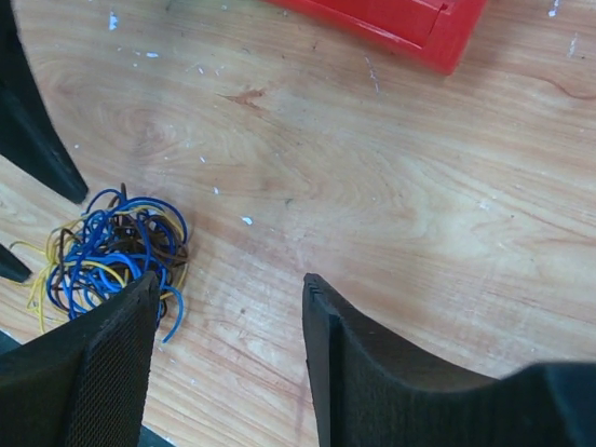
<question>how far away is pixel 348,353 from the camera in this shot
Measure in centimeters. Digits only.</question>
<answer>8.5</answer>
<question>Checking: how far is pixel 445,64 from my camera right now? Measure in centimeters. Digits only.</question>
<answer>21.0</answer>
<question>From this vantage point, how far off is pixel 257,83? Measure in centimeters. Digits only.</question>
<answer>26.6</answer>
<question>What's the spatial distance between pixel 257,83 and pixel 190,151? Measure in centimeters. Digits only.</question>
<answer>5.6</answer>
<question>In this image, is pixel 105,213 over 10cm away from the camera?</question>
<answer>yes</answer>
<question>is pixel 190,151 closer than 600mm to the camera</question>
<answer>yes</answer>
